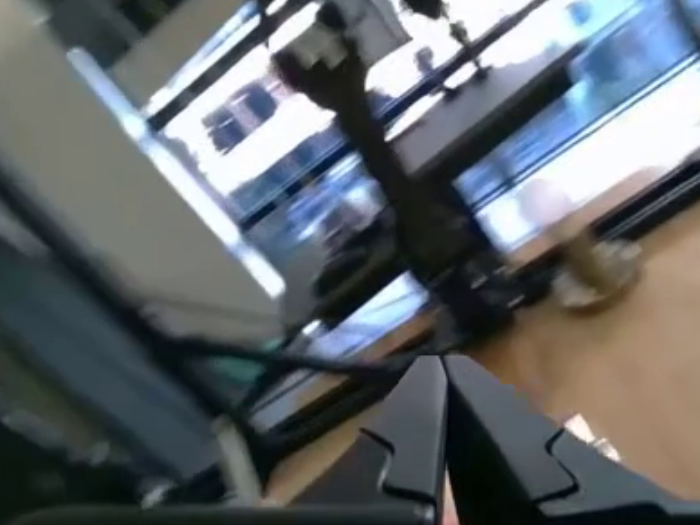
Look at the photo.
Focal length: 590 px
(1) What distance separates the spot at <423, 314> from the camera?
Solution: about 890 millimetres
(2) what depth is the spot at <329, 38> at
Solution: about 546 millimetres
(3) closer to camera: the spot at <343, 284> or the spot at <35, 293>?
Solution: the spot at <343, 284>
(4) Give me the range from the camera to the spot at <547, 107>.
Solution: about 1076 millimetres
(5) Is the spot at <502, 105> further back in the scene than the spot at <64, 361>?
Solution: no
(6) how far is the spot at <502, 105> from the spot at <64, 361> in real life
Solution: about 2474 millimetres
